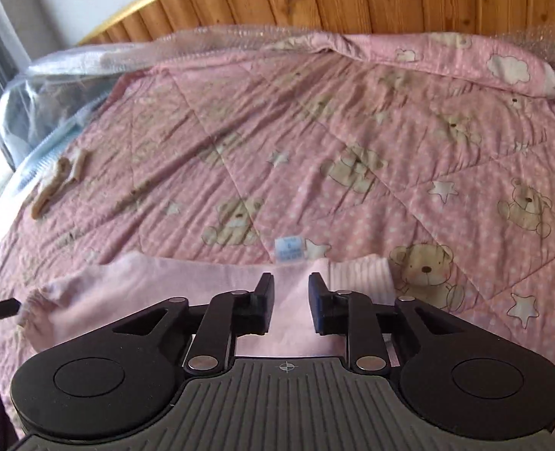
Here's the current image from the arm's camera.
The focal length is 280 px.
The estimated depth of the surface at column 242, row 153 from the camera is 13.1 inches.
The estimated depth of the surface at column 206, row 291 from the camera is 8.9 inches.
The distance from the camera to the surface at column 348, row 116 is 12.4 inches.
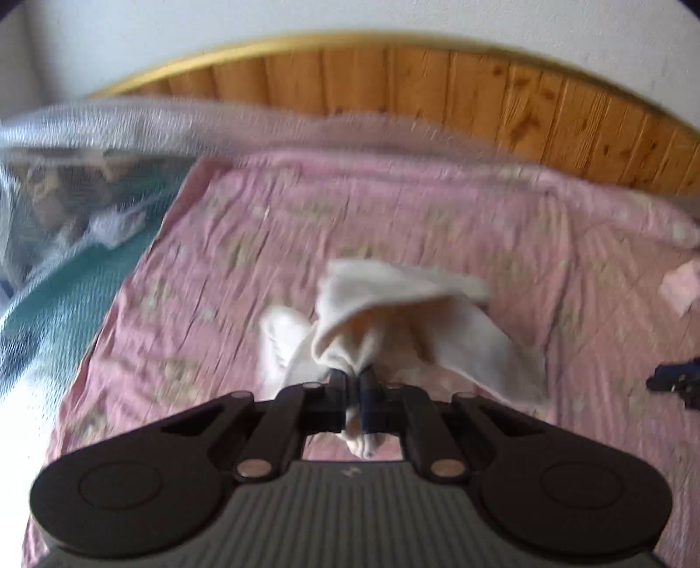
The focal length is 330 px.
The estimated depth of the surface at column 334, row 107 from the camera is 17.5 inches.
The estimated depth of the surface at column 549, row 324 from the camera is 12.5 inches.
The distance from the camera to the surface at column 107, row 211 is 17.4 inches.
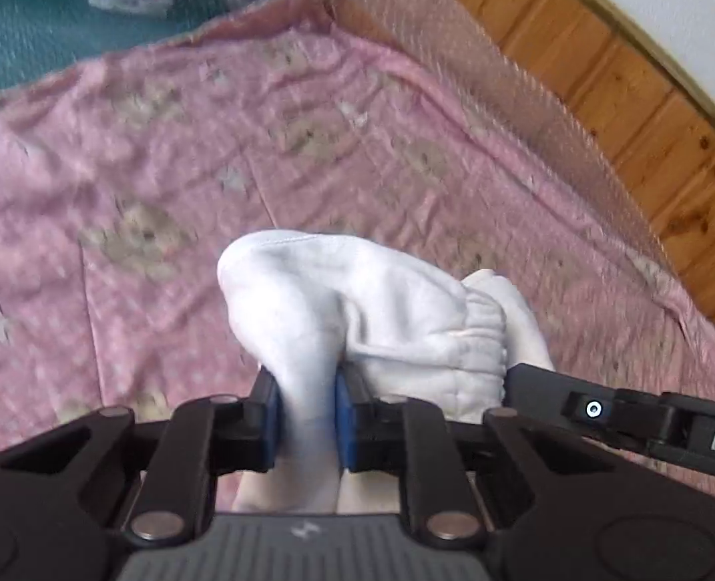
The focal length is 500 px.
The estimated depth of the surface at column 129, row 433 from the camera is 3.3 inches.
The estimated depth of the surface at column 212, row 289 from the camera is 10.3 inches.
The distance from the camera to the surface at column 447, row 61 is 17.2 inches.
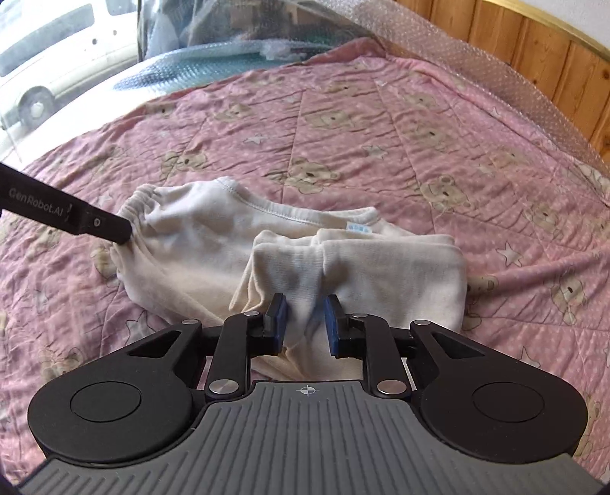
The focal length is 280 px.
The estimated depth of the surface at column 530, row 307 from the camera is 6.9 inches.
The estimated depth of the surface at column 237, row 16 from the camera is 21.1 inches.
The distance from the camera to the surface at column 186, row 199 is 7.1 inches.
